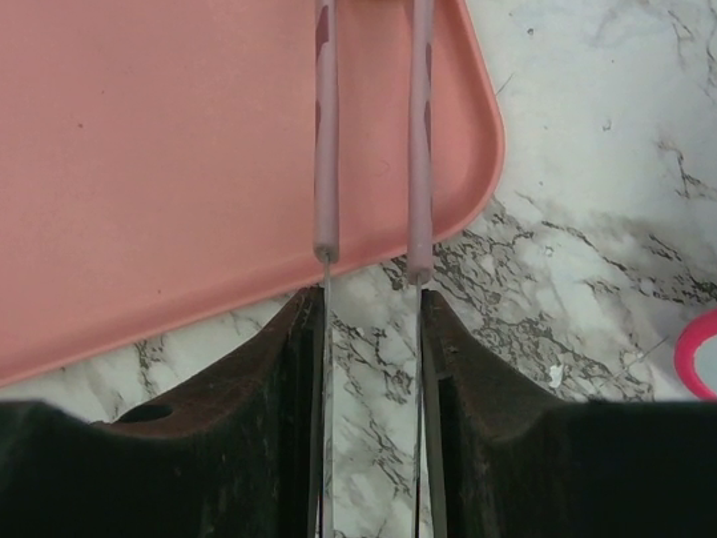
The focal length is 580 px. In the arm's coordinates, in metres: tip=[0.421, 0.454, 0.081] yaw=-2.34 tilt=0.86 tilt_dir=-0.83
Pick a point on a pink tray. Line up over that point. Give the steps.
Pink tray: at (72, 71)
Where the gripper would land: (369, 277)
Offset right in the picture ≈ -0.101 m
Offset up in the picture ≈ 0.072 m
Picture right, in the arm's axes = (cos(yaw), sin(yaw)) = (cos(-2.34), sin(-2.34)) = (-0.696, -0.718)
Picture up, in the arm's axes = (-sin(yaw), cos(yaw)) = (0.718, -0.696)
Move = offset right × picture right + offset up × picture up = -0.101 × (-0.696, -0.718) + 0.072 × (0.718, -0.696) = (0.122, 0.022) m
Goal = tip + move = (0.421, 0.454) + (0.122, 0.022) = (0.543, 0.476) m
Distance to move = √(0.122² + 0.022²) = 0.124 m
Lined up before moving (within 0.02 m)? 0.124 ≥ 0.02, so no
